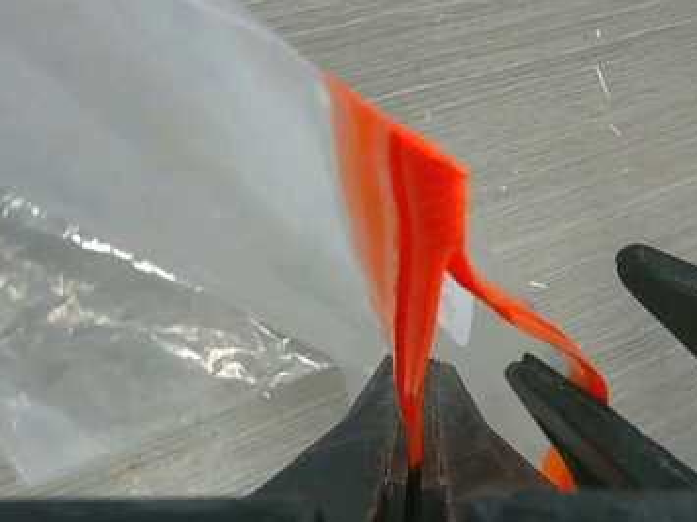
quick check: the spot at pixel 643,293 or the spot at pixel 67,350 closer to cam?
(a) the spot at pixel 643,293
(b) the spot at pixel 67,350

(a) the spot at pixel 643,293

Let me check the distance from the spot at pixel 301,122 to the spot at pixel 169,128.
(a) 5.5 cm
(b) 10.6 cm

(a) 5.5 cm

Not the pixel distance, the real one: how far is the spot at pixel 643,293 from the spot at pixel 230,30?
(a) 15.2 cm
(b) 21.9 cm

(b) 21.9 cm

What's the range from the camera to the spot at pixel 169,128?
(a) 32.2 cm
(b) 17.0 cm

(a) 32.2 cm

When you look at this photo, can you tell me which of the two, the spot at pixel 391,493 or the spot at pixel 466,334, is positioned farther away from the camera that took it?
(a) the spot at pixel 466,334
(b) the spot at pixel 391,493

(a) the spot at pixel 466,334

